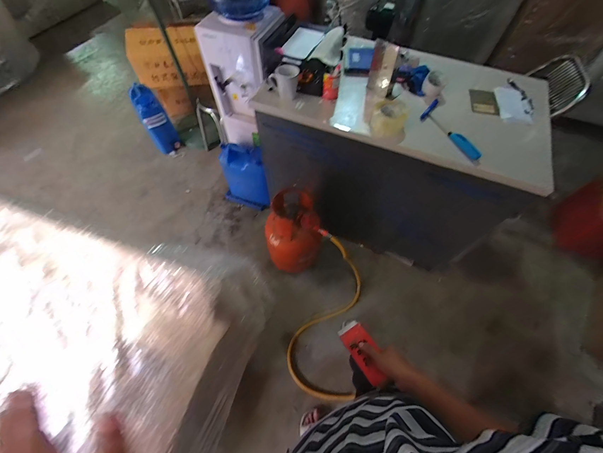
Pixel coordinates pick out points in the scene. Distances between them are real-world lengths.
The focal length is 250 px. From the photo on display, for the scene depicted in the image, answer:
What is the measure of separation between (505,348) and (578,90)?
4.266 feet

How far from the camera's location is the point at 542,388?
1.289m

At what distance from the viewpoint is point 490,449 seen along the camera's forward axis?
9.95 inches

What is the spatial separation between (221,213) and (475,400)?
6.281ft

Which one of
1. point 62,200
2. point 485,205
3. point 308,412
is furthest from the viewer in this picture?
point 62,200

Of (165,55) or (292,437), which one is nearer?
(292,437)

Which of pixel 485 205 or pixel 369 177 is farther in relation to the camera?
pixel 369 177

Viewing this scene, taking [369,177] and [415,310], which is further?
[415,310]

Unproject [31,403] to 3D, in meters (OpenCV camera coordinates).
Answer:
(-0.225, 0.147, 0.211)

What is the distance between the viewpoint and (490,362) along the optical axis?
53.56 inches

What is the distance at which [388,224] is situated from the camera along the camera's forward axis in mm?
1522

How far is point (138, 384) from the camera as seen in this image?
296 mm

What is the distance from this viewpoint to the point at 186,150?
2192 millimetres

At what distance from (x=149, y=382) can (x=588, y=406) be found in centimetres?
197.5

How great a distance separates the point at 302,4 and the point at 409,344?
203.3 cm

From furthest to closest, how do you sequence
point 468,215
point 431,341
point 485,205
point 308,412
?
point 431,341 → point 308,412 → point 468,215 → point 485,205

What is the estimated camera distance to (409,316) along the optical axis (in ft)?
4.880

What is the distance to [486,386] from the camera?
4.380 feet

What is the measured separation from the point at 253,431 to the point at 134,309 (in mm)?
1186

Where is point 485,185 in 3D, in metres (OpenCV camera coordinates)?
(0.648, -0.145, 0.894)

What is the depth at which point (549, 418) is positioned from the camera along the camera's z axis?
357 millimetres

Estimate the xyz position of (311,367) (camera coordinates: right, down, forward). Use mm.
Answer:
(55, 745, 1339)

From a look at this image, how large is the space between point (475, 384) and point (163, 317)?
5.458ft
